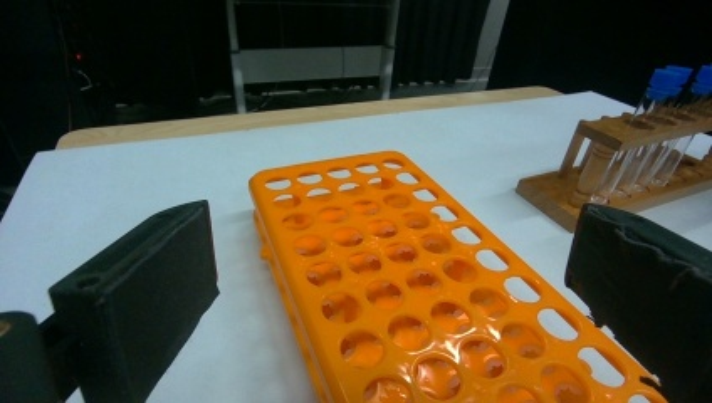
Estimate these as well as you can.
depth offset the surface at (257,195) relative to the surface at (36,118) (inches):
-34.7
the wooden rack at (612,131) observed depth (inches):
10.6
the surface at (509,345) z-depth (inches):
6.3
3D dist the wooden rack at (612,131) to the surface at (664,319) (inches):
10.1
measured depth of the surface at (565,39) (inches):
48.6
